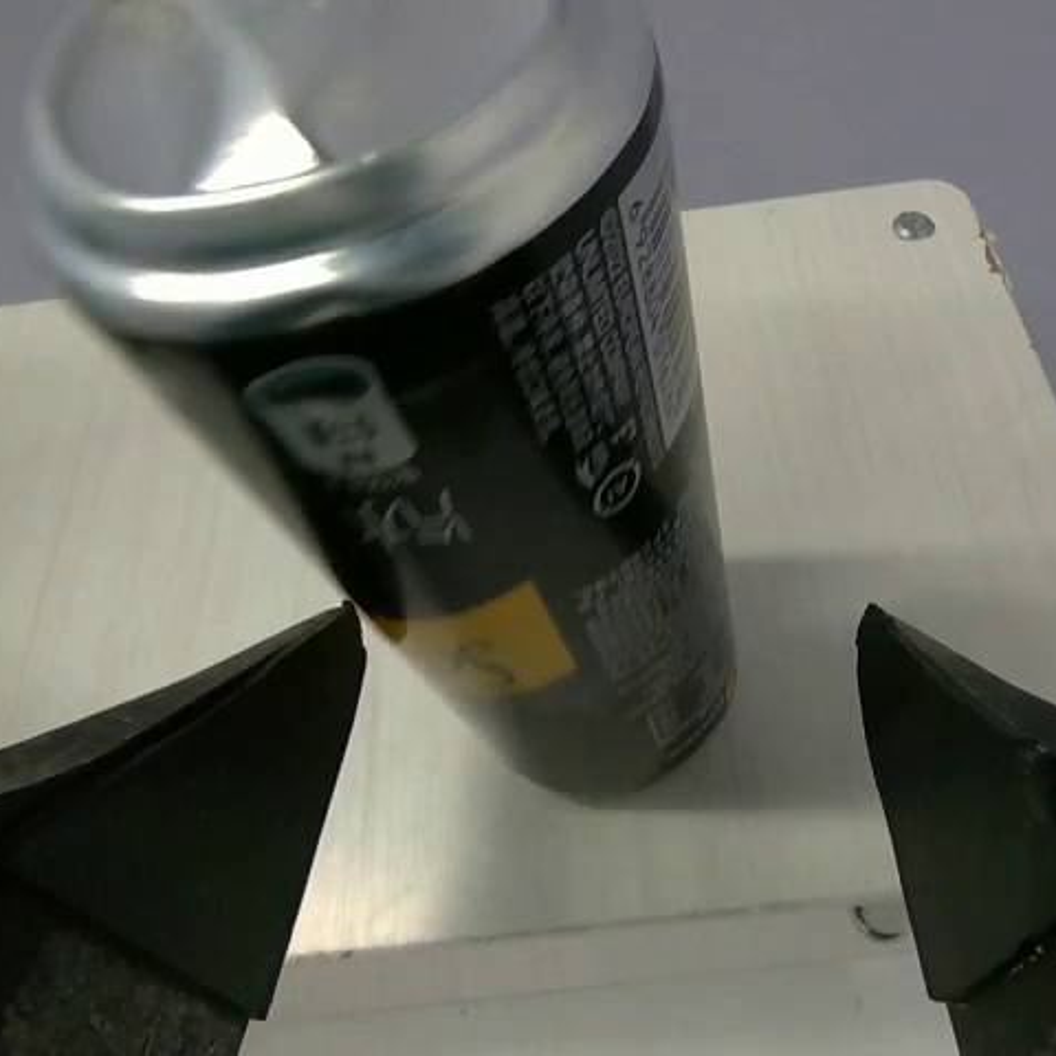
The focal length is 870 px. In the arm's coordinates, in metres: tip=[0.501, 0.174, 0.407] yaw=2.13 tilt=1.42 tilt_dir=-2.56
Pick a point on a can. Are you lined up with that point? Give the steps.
Can: pixel (377, 232)
Spot straight below the gripper: (605, 630)
Error right in the image ≈ -0.003 m
Error up in the image ≈ -0.012 m (measured parallel to the ground, though from here the point appears above the landing spot)
Image right, in the arm's axes = (cos(yaw), sin(yaw)) = (cos(2.13), sin(2.13)) = (-0.531, 0.848)
Image up, in the arm's axes = (-sin(yaw), cos(yaw)) = (-0.848, -0.531)
Move = error right * image right + error up * image up = -0.003 * (-0.531, 0.848) + (-0.012) * (-0.848, -0.531) = (0.012, 0.004) m
New position = tip + move = (0.501, 0.174) + (0.012, 0.004) = (0.513, 0.178) m
Distance to move = sqrt(0.012^2 + 0.004^2) = 0.013 m
Lined up (within 0.02 m)? 0.013 < 0.02, so yes
